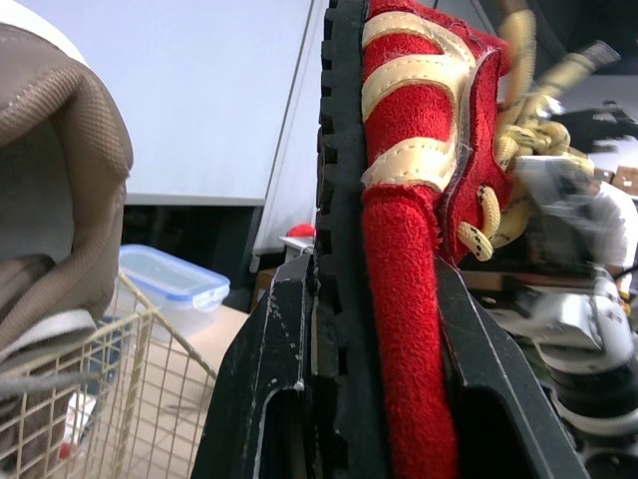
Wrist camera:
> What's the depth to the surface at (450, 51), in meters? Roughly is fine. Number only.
0.10
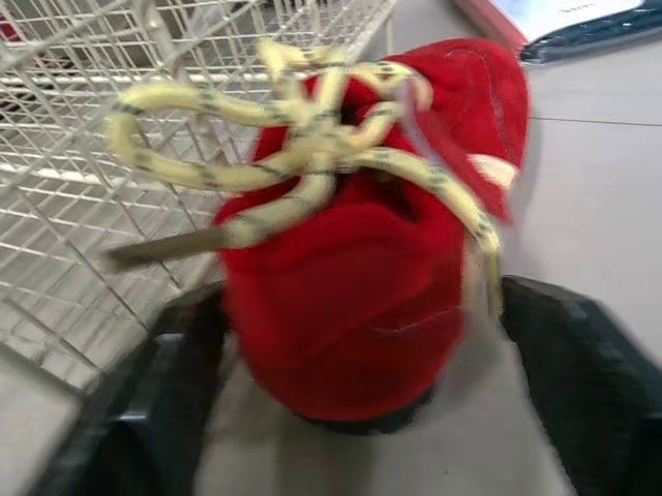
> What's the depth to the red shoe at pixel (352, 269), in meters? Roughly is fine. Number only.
0.07
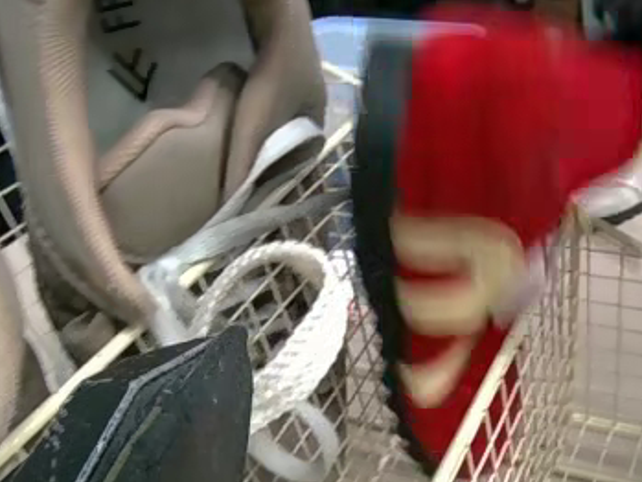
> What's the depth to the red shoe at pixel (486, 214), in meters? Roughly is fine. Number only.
0.16
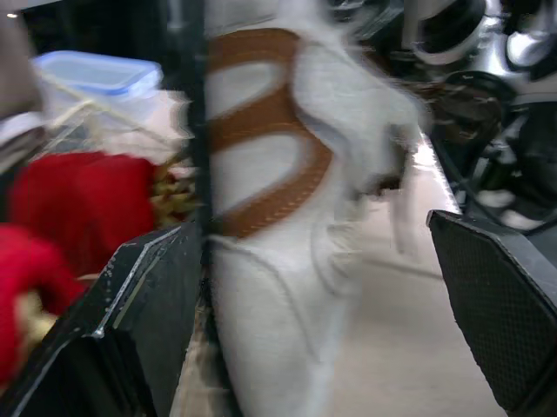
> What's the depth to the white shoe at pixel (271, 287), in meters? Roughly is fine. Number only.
0.09
